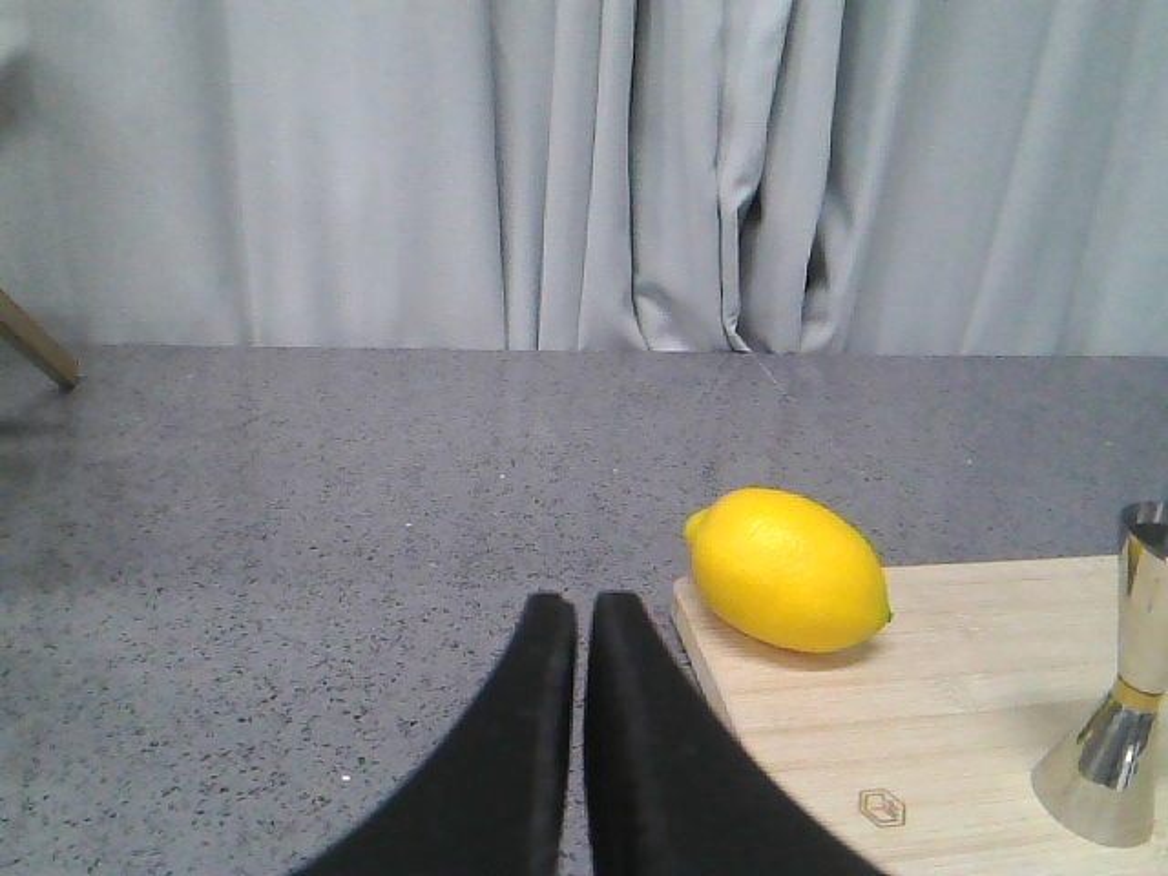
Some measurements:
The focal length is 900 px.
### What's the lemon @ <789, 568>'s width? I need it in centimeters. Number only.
8.1

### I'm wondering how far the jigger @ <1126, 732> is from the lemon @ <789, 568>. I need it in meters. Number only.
0.126

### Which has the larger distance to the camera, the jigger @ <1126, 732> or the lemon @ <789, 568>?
lemon

